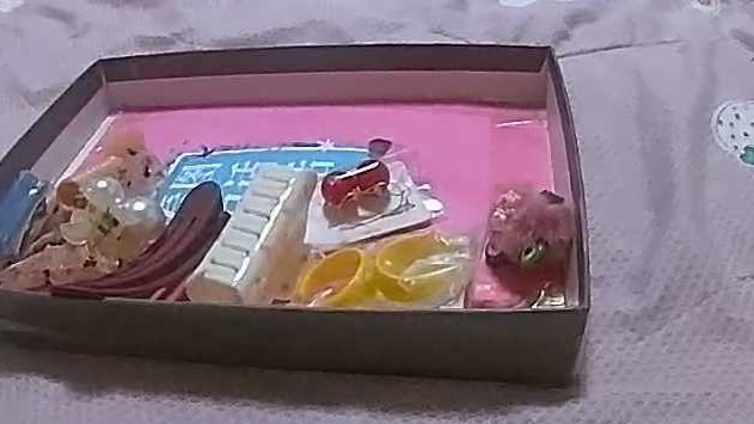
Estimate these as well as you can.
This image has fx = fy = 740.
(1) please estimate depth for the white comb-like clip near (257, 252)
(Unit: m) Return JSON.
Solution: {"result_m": 0.298}
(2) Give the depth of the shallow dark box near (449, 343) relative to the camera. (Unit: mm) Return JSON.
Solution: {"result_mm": 270}
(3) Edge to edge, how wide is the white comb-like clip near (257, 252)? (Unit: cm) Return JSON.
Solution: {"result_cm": 3.6}
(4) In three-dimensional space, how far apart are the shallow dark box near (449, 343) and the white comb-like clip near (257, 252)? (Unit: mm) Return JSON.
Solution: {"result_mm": 88}
